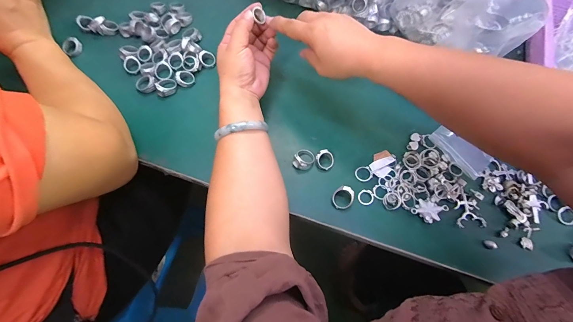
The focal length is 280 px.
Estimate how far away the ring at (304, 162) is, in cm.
37.8
